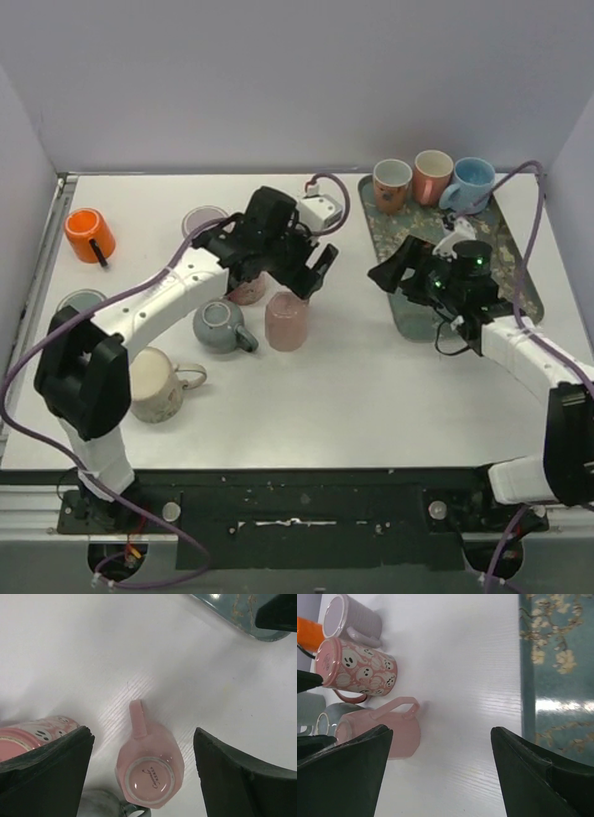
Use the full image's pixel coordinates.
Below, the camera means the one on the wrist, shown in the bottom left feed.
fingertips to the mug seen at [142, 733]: 7 centimeters
